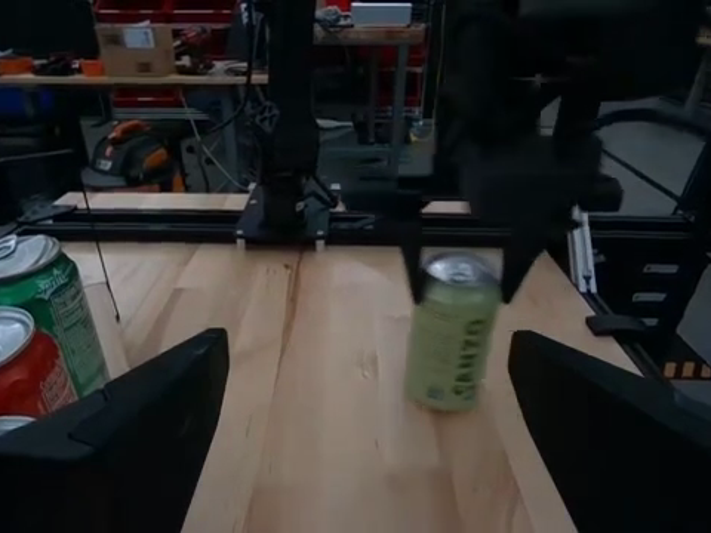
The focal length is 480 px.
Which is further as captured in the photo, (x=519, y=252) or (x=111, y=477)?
(x=519, y=252)

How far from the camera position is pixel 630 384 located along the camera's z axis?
8.0 cm

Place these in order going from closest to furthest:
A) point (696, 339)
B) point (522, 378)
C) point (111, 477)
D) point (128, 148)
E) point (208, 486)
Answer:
point (111, 477)
point (522, 378)
point (208, 486)
point (696, 339)
point (128, 148)

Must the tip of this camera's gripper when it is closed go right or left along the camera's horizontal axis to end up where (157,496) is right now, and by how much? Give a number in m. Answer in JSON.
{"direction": "left", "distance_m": 0.035}

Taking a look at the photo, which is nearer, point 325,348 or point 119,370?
point 119,370

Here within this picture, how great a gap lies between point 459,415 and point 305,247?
1.090 feet

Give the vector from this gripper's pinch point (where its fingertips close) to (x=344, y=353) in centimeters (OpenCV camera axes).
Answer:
(-1.6, 6.4, 35.5)

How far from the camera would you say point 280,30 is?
0.506 metres

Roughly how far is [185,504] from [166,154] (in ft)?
7.873

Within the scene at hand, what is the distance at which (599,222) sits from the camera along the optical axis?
68.4 cm

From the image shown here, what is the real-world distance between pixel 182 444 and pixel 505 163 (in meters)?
0.236

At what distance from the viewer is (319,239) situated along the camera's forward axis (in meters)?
0.646

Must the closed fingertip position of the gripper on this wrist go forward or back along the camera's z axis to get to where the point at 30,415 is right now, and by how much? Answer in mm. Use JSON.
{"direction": "forward", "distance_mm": 92}

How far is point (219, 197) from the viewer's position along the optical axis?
2.555 feet

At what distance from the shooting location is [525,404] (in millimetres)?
102

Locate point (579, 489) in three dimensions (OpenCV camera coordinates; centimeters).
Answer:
(3.9, 3.9, 8.5)

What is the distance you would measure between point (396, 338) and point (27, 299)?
32.5 cm

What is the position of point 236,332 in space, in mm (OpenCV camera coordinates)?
(-123, 68, 487)

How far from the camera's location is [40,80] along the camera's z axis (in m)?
2.434

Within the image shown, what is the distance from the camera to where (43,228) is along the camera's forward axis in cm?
65.5

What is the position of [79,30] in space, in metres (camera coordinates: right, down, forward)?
(-2.313, -1.980, 3.875)

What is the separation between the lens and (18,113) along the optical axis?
2749 millimetres

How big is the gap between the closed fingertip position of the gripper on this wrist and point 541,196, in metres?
0.195

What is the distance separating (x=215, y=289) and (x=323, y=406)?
0.226 m

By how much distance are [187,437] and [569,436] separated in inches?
2.68

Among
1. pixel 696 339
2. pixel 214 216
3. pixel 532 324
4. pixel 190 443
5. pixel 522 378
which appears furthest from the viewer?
pixel 696 339

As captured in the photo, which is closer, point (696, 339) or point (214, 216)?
point (214, 216)
